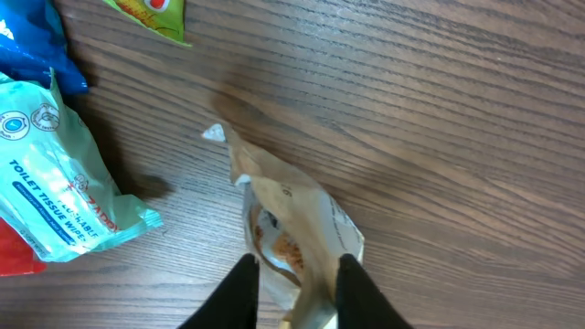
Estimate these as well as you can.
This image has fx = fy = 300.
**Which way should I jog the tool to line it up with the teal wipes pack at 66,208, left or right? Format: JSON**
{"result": "left"}

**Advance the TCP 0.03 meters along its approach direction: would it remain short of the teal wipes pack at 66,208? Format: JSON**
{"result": true}

